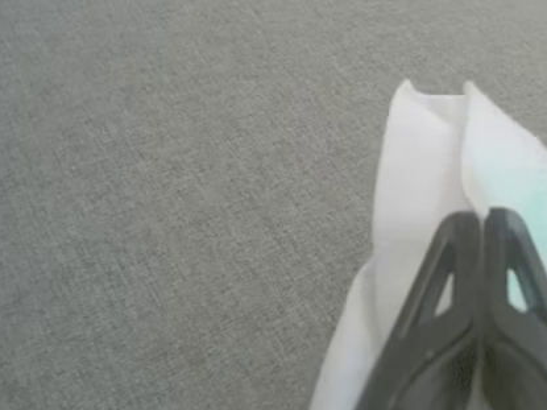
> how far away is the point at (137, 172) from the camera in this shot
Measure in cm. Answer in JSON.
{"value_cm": 21.1}
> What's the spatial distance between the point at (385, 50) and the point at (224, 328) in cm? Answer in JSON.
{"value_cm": 14.1}
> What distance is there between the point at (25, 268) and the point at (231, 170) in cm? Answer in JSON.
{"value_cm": 5.9}
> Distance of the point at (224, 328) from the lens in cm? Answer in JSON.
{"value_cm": 17.3}
